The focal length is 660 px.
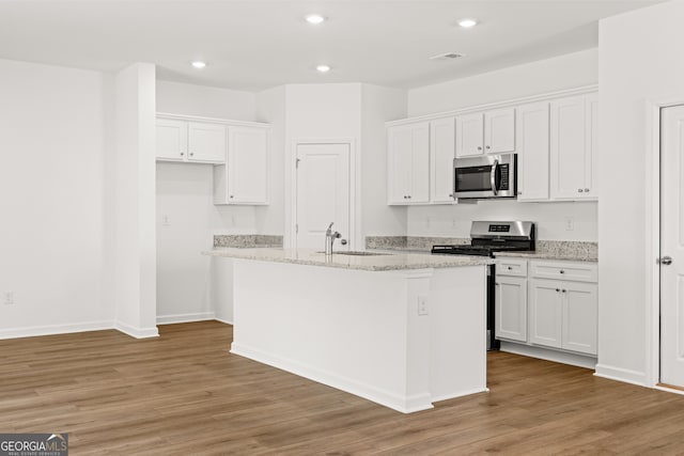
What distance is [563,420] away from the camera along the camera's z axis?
388 cm

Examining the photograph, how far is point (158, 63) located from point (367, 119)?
92.0 inches

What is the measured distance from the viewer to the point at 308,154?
7.62m

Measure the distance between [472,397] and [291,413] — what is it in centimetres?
123

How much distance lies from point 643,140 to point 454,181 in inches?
92.5

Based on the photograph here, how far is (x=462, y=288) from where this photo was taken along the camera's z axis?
174 inches

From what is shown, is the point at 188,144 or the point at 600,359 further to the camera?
the point at 188,144

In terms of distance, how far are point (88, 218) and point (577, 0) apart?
17.0 ft

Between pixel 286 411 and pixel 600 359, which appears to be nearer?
pixel 286 411

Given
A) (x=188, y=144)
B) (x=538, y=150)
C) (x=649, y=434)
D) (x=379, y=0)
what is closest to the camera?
(x=649, y=434)

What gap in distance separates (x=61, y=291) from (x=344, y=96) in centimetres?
371

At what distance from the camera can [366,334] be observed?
4.40 m

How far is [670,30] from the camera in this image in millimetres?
4586

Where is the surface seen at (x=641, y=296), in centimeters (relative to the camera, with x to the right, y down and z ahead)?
(214, 49, 472)

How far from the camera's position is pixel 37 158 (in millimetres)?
6703

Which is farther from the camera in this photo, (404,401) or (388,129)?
(388,129)

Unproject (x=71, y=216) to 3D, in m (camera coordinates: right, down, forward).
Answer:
(-2.83, -0.12, 6.90)

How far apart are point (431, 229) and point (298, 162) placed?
5.59ft

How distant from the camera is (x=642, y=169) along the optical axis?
15.5ft

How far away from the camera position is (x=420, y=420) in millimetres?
3871

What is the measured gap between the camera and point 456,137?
6816 mm

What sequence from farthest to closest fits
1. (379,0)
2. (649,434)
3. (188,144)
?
(188,144) → (379,0) → (649,434)

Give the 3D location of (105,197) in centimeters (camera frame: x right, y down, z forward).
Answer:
(-254, -33, 710)
